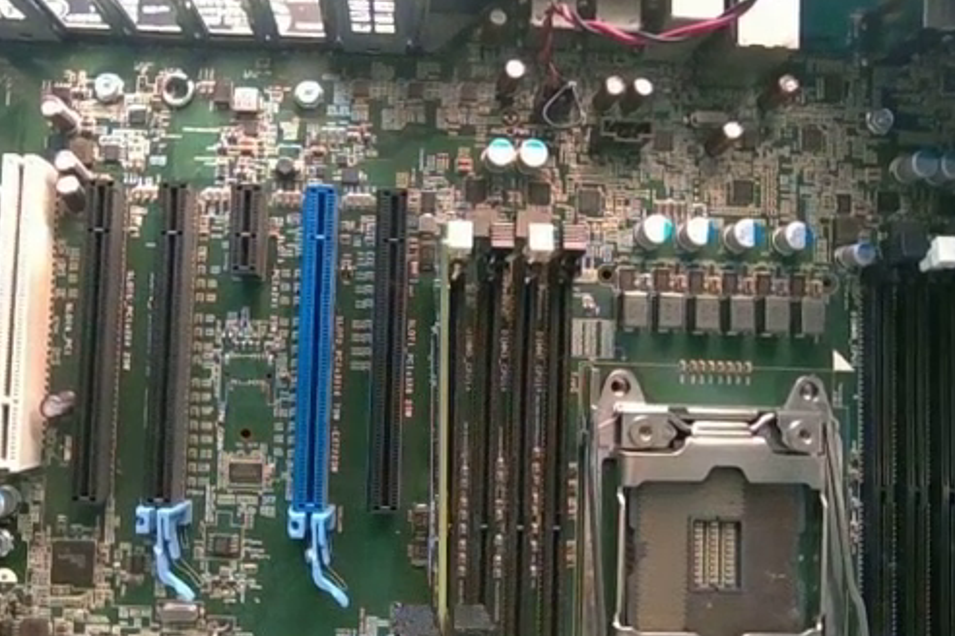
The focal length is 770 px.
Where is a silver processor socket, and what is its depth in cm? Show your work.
Location: (719, 540)
Opposite edges: (583, 549), (850, 557)
Size in the image = sqrt((850 - 583)^2 + (557 - 549)^2) = 267 px
Actual size ≈ 7.7 cm
Distance = focal length * actual size / size in the image = 770 * 7.7 / 267 = 22.2 cm
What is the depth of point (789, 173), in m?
0.227
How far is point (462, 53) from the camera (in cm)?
22.7
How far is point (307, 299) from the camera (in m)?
0.213
